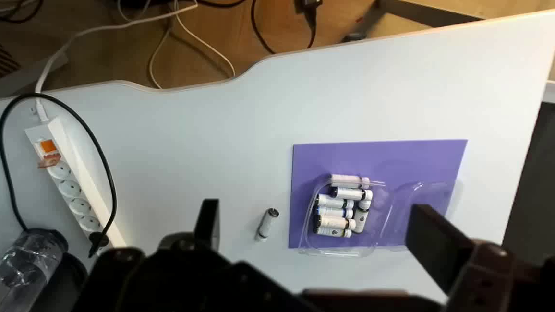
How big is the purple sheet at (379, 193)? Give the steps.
Physical size: about 32.6 cm
Edge pixels: (291, 196), (451, 191)
Apparent size = sqrt((451 - 291)^2 + (196 - 191)^2) = 160 px
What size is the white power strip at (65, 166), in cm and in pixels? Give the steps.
Physical size: about 23.9 cm
Edge pixels: (41, 124), (101, 231)
Apparent size = sqrt((101 - 41)^2 + (231 - 124)^2) = 123 px
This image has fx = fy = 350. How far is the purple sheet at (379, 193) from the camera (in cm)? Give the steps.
Depth = focal length * physical size / apparent size = 350 * 32.6 / 160 = 71.3 cm
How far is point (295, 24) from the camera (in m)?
1.31
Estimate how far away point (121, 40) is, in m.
1.29
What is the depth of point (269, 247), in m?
0.79
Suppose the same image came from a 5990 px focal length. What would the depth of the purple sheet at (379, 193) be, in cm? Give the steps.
Depth = focal length * physical size / apparent size = 5990 * 32.6 / 160 = 1220.5 cm
